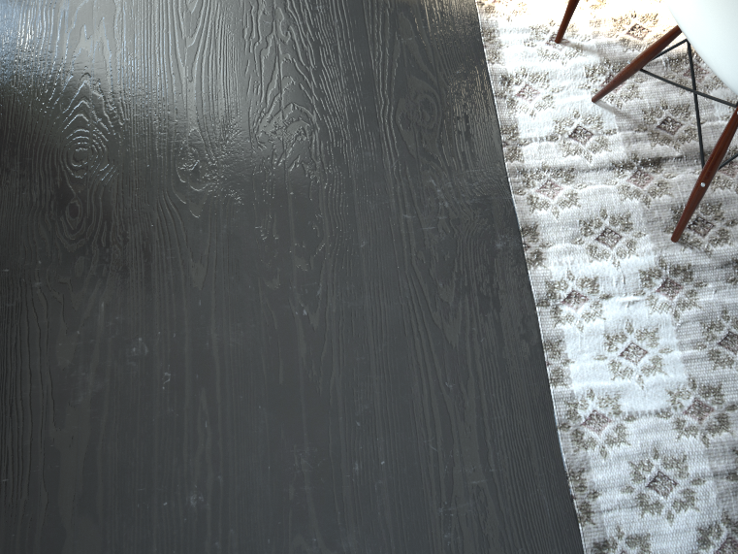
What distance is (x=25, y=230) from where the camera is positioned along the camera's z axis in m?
1.96

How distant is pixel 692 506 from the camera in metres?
1.62

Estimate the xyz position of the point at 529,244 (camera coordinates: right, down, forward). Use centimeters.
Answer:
(35, -7, 186)

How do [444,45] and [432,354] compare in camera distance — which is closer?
[432,354]

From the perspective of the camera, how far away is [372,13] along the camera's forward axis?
2.15 metres

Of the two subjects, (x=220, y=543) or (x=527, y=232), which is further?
(x=527, y=232)

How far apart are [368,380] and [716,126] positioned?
987mm

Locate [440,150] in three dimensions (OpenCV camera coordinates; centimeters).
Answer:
(17, -29, 198)

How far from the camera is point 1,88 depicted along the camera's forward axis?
6.96 ft

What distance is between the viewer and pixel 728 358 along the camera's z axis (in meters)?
1.74

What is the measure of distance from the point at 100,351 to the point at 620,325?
1.09 meters

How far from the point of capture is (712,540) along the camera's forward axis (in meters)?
1.60

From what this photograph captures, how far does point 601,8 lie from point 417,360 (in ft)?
3.31

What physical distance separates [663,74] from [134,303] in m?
1.33

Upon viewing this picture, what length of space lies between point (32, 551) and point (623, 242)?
1360 millimetres

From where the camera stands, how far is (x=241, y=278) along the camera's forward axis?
6.16 feet

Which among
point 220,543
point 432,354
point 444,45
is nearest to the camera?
point 220,543

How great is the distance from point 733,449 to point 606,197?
1.93 feet

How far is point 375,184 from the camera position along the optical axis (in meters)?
1.95

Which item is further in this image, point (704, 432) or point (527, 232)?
point (527, 232)

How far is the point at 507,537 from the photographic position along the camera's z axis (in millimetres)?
1632

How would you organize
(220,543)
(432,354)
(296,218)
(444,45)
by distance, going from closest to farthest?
(220,543) < (432,354) < (296,218) < (444,45)

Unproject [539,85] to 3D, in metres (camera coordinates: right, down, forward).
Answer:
(0.40, -0.45, 2.03)
